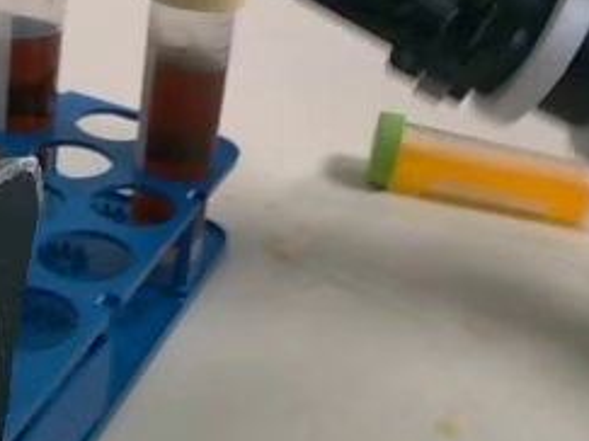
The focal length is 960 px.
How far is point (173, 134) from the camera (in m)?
0.32
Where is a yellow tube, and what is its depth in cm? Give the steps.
Pixel: (488, 175)
Edges: (480, 206), (497, 145)
Size in the image = √((497 − 480)² + (206 − 145)²) = 63 px
Physical size ≈ 2.9 cm
Depth = focal length × physical size / size in the image = 960 × 2.9 / 63 = 44.2 cm
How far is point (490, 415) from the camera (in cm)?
30.6
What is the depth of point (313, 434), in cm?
28.6
